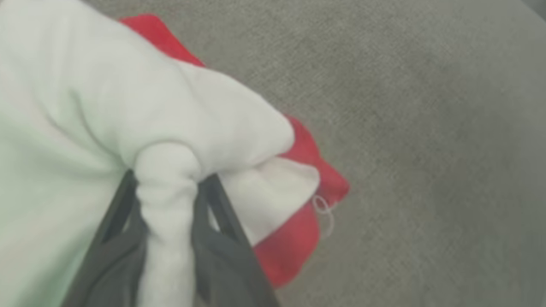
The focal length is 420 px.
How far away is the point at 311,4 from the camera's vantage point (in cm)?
27.3

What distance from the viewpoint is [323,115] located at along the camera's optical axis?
0.725ft

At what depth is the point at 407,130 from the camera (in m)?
0.249

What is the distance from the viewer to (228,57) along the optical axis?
210 mm

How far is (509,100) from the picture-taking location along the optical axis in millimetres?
318

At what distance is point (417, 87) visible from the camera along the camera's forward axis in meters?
0.276

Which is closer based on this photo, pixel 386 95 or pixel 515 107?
pixel 386 95

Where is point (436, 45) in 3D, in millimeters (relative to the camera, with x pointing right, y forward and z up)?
(111, 317, 75)

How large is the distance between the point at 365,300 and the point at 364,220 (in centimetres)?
3.6

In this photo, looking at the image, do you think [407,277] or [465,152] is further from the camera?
[465,152]

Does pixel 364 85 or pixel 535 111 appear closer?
pixel 364 85

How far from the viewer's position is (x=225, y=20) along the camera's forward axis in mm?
226

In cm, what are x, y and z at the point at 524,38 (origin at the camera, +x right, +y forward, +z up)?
(20.7, 39.0, 9.7)

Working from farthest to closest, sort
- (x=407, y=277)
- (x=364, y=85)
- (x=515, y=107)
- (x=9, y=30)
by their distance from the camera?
1. (x=515, y=107)
2. (x=364, y=85)
3. (x=407, y=277)
4. (x=9, y=30)

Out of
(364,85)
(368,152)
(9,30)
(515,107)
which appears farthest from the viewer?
(515,107)

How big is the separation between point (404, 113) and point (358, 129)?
0.136 feet

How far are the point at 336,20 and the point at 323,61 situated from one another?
0.156ft

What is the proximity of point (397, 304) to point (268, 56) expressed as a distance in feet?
0.432

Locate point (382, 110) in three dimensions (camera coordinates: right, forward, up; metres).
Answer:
(0.058, 0.247, 0.024)

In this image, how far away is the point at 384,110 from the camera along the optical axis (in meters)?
0.248

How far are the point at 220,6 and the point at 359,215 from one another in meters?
0.132

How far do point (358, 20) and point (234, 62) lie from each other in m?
0.114

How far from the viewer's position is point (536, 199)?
0.267 meters
